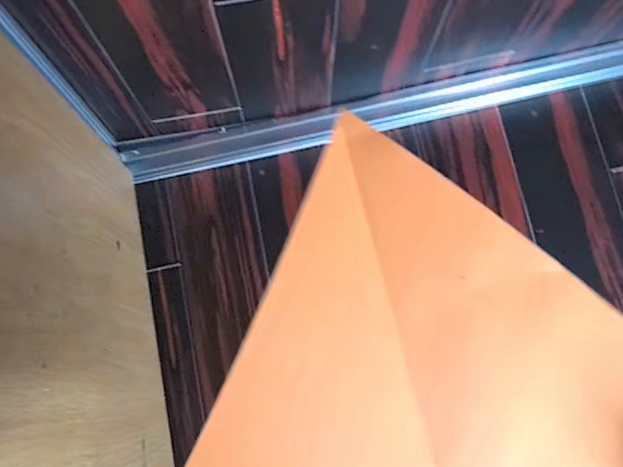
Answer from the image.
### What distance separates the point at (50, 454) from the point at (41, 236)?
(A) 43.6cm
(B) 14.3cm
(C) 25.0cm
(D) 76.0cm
B

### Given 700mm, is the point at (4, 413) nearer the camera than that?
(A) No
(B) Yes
B

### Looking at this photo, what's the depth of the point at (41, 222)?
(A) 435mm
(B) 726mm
A

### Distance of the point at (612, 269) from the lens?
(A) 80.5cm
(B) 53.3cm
A

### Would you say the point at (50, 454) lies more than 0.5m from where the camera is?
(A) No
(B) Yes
A

